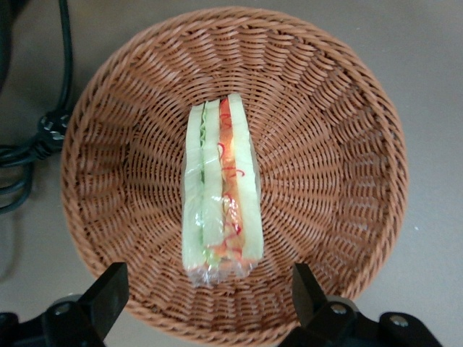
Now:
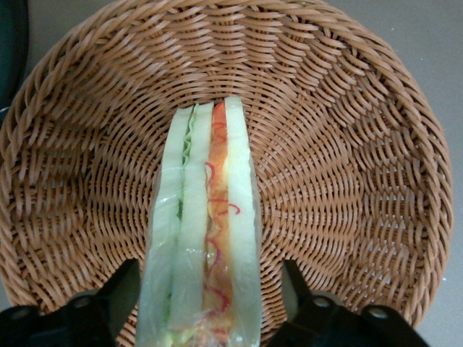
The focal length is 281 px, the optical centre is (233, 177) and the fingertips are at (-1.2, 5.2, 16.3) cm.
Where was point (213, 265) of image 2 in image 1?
[228, 208]
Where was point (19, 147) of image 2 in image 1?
[80, 144]
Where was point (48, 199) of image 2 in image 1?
[100, 182]
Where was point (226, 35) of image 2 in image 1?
[225, 47]
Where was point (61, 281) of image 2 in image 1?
[114, 244]
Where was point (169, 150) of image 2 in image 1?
[190, 136]
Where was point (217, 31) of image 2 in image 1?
[218, 45]
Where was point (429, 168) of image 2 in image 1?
[386, 136]
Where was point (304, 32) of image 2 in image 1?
[284, 40]
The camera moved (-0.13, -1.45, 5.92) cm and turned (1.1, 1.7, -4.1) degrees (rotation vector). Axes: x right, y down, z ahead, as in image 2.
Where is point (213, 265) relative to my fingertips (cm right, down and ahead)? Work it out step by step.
Same point in image 1: (228, 208)
Lens distortion: small
Corrected for the turn = (228, 208) rotated by (-1.1, -1.7, 4.1) degrees = (217, 213)
Parallax in y = 213 - 265 = -52 px
Pixels from centre = 213 - 177 = 36 px
Depth = (focal length * move down - pixels from centre * move ahead) / parallax = (281 * (-1.45) - 36 * 5.92) / (-52) = (-407.45 - 213.12) / (-52) = -620.57 / (-52) = 11.9 cm
Right of the camera = (x - centre x) * depth / focal length = (213 - 233) * 11.9 / 281 = -0.8 cm
Down from the camera = (y - centre y) * depth / focal length = (265 - 177) * 11.9 / 281 = 3.7 cm
From the fingertips = (right, down, depth) - fingertips = (-0.8, 3.7, 11.9) - (-1.2, 5.2, 16.3) = (0.4, -1.5, -4.4) cm
Between the fingers? no
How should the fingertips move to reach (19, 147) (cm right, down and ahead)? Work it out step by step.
Same point in image 1: (80, 144)
Lens distortion: small
Corrected for the turn = (80, 144) rotated by (-1.1, -1.7, 4.1) degrees = (72, 138)
Parallax in x = 72 - 19 = 53 px
Pixels from centre = 72 - 233 = -161 px
Depth = (focal length * move right - pixels from centre * move ahead) / parallax = (281 * (-0.13) - (-161) * 5.92) / 53 = (-36.53 - (-953.12)) / 53 = 916.59 / 53 = 17.3 cm
Right of the camera = (x - centre x) * depth / focal length = (19 - 233) * 17.3 / 281 = -13.2 cm
Down from the camera = (y - centre y) * depth / focal length = (147 - 177) * 17.3 / 281 = -1.8 cm
From the fingertips = (right, down, depth) - fingertips = (-13.2, -1.8, 17.3) - (-1.2, 5.2, 16.3) = (-12.0, -7.0, 1.0) cm
Between the fingers? no
